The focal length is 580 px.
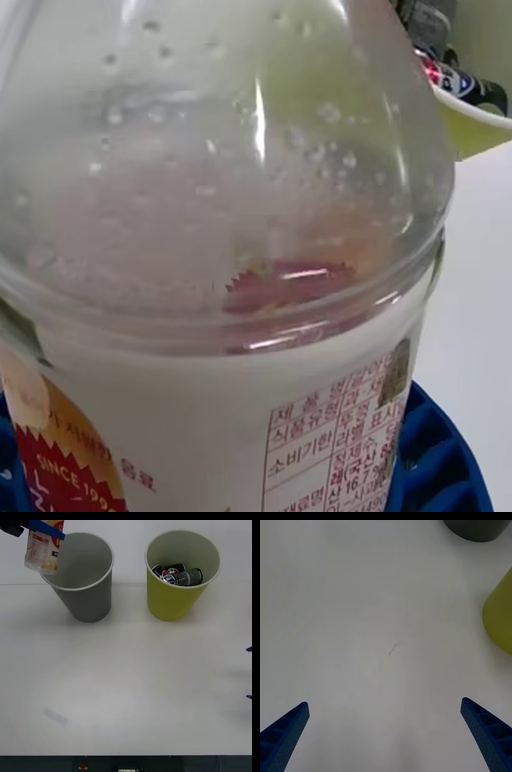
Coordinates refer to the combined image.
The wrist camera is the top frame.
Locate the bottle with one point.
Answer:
(205,202)

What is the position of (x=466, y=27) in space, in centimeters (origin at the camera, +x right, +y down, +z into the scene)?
(17.1, -18.5, 46.4)

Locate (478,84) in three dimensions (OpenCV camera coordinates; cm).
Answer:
(16.4, -12.7, 42.7)

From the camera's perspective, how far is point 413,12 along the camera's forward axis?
438 mm

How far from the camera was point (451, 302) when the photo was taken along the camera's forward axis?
551 mm

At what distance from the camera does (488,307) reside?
0.563m

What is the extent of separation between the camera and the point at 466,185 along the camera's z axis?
1.925 feet

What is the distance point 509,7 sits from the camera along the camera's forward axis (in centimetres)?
43.2

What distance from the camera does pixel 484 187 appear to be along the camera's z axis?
1.943ft

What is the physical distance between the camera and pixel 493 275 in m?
0.572

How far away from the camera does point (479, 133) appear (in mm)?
330
